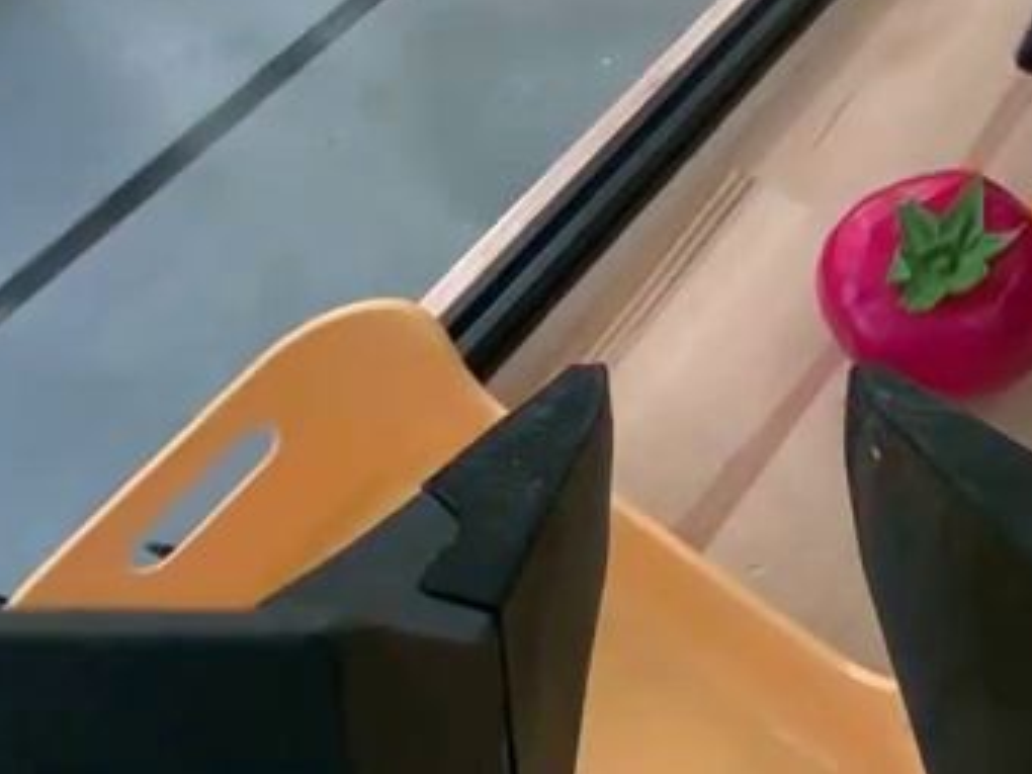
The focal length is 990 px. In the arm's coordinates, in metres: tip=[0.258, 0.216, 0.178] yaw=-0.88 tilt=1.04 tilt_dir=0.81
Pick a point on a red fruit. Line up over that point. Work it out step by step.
Red fruit: pixel (930, 317)
Going straight down, the gripper lands at: (831, 753)
Error right in the picture ≈ 0.040 m
Error up in the picture ≈ 0.098 m
Picture right, in the arm's axes = (cos(yaw), sin(yaw)) = (cos(-0.88), sin(-0.88)) = (0.637, -0.771)
Picture up, in the arm's axes = (-sin(yaw), cos(yaw)) = (0.771, 0.637)
Move = error right * picture right + error up * picture up = 0.040 * (0.637, -0.771) + 0.098 * (0.771, 0.637) = (0.101, 0.032) m
Target = tip + move = (0.258, 0.216) + (0.101, 0.032) = (0.359, 0.248) m
Length of the move = sqrt(0.101^2 + 0.032^2) = 0.106 m
Lined up to begin with (within 0.02 m)? 0.106 >= 0.02, so no
